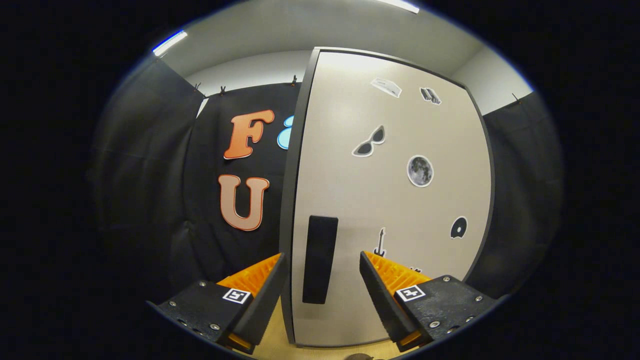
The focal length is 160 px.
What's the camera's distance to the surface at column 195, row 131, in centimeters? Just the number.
12.3
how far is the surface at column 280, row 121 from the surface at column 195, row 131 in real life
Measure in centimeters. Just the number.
9.9
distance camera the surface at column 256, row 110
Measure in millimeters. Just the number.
132
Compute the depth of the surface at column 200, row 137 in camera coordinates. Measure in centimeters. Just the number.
12.4
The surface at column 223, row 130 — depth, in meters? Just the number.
0.127
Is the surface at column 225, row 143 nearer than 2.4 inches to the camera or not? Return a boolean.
False
